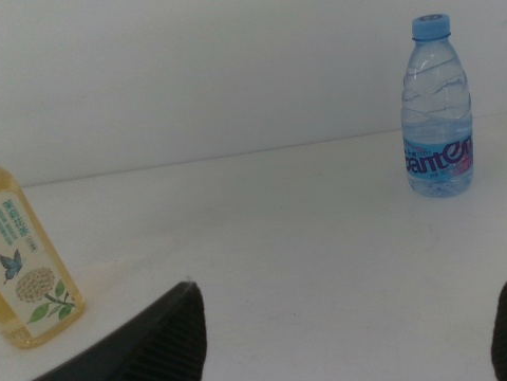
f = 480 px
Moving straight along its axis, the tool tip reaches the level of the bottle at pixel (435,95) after 13.0 inches.
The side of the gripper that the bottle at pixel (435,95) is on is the right.
